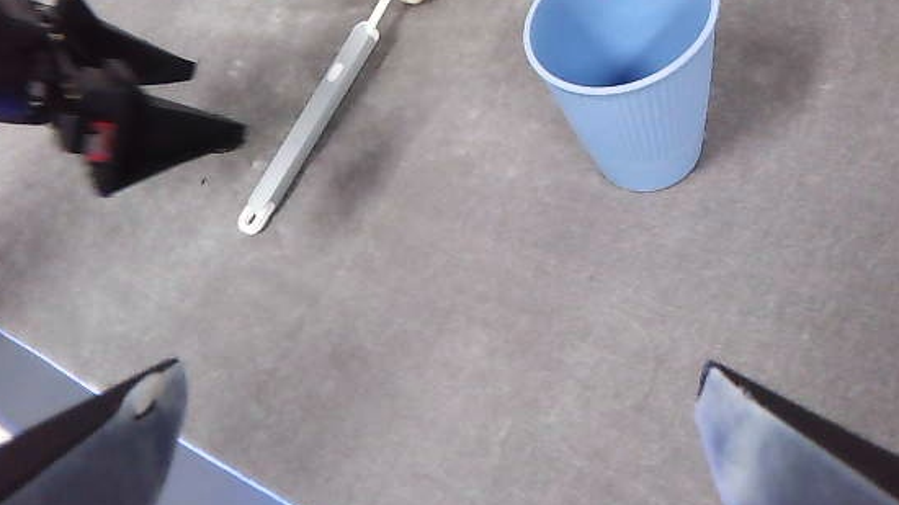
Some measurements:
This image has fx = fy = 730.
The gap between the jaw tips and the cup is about 11.0 inches.
